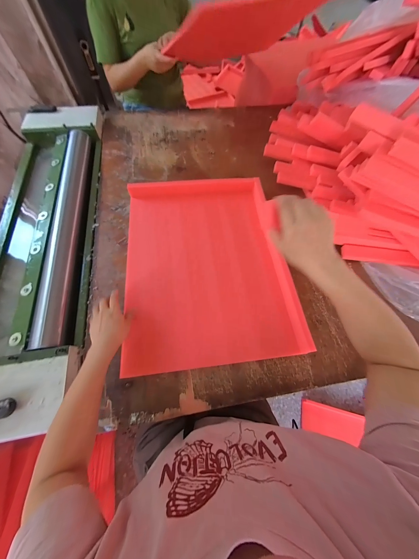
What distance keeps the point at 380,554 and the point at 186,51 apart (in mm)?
1217

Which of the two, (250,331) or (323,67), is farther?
(323,67)

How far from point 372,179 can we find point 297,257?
0.463 metres

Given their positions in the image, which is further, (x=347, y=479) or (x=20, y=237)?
(x=20, y=237)

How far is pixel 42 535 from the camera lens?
8.26 inches

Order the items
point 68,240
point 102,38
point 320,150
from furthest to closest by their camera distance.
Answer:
point 102,38 > point 320,150 > point 68,240

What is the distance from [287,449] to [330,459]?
0.056 m

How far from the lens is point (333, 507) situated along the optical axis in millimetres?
189

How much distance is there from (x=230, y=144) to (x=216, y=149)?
6.7 centimetres

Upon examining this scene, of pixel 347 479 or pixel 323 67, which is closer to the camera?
pixel 347 479

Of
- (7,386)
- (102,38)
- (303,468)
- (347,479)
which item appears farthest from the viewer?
(102,38)

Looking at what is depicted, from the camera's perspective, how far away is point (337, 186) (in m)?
0.668

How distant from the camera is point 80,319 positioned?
511 millimetres

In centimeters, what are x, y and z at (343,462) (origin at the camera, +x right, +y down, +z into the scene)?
(15.1, 20.6, 22.1)

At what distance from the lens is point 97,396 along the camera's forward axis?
0.366m

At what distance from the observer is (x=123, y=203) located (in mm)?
681

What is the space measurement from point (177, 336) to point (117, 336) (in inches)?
5.68

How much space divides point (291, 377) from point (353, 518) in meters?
0.307

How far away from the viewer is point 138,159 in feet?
2.552

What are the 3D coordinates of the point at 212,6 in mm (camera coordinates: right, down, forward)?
(10, -878, 629)

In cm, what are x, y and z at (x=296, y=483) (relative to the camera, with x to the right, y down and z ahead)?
(9.9, 23.3, 22.4)

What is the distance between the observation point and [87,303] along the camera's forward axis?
532 mm

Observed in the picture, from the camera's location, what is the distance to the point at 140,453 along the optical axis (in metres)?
0.499
